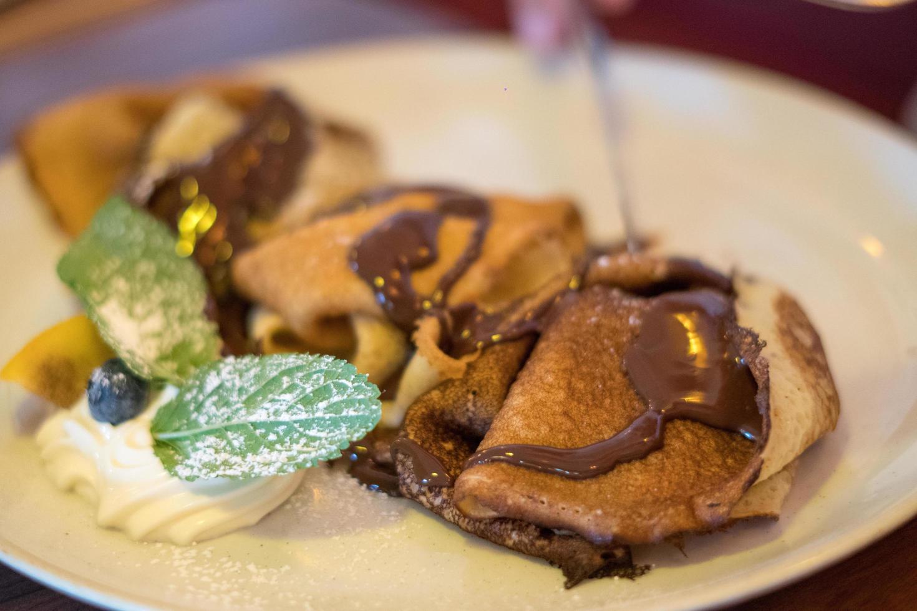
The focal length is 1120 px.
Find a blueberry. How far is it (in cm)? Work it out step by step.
Position in the image: (115, 393)
Endpoints: (103, 363), (126, 419)
Span in pixels = sqrt((126 - 103)^2 + (419 - 363)^2) = 61 px
True span ≈ 1.4 cm
Depth = focal length * true span / span in pixels = 1120 * 1.4 / 61 = 25.7 cm
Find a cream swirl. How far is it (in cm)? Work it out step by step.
Position in the image: (146, 480)
Endpoints: (37, 439), (261, 519)
Span in pixels = sqrt((261 - 37)^2 + (519 - 439)^2) = 238 px
True span ≈ 5.2 cm
Depth = focal length * true span / span in pixels = 1120 * 5.2 / 238 = 24.5 cm
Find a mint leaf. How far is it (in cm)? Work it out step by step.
Position in the image: (264, 417)
Endpoints: (154, 437), (378, 393)
Span in pixels = sqrt((378 - 154)^2 + (437 - 393)^2) = 228 px
True span ≈ 4.9 cm
Depth = focal length * true span / span in pixels = 1120 * 4.9 / 228 = 24.1 cm
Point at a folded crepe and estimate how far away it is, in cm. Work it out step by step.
Position in the image: (611, 401)
Endpoints: (456, 478), (828, 371)
Span in pixels = sqrt((828 - 456)^2 + (478 - 371)^2) = 387 px
True span ≈ 8.1 cm
Depth = focal length * true span / span in pixels = 1120 * 8.1 / 387 = 23.4 cm
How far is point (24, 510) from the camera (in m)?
0.250
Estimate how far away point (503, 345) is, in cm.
26.2
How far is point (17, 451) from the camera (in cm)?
26.6
